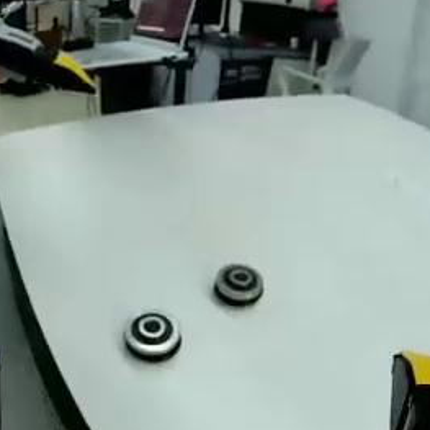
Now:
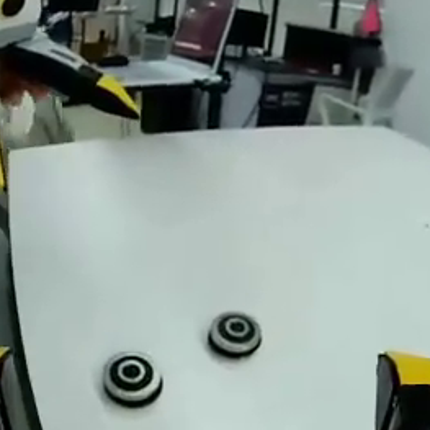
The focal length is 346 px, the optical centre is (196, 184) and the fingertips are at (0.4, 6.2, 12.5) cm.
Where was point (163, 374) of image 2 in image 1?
[181, 328]
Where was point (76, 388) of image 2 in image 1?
[99, 348]
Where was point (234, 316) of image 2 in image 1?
[237, 268]
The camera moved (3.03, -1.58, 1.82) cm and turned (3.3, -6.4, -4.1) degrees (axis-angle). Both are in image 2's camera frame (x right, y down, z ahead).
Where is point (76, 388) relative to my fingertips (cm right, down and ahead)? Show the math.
In image 1: (99, 348)
Lens distortion: too large to triangulate
Depth by eye ~ 21.2 cm
Right of the camera ~ -8.9 cm
Down from the camera ~ 15.0 cm
From the fingertips = (right, down, depth) - fingertips = (-8.9, 15.0, 21.2) - (0.4, 6.2, 12.5) = (-9.3, 8.8, 8.7) cm
Would the fingertips close on that exact spot? no
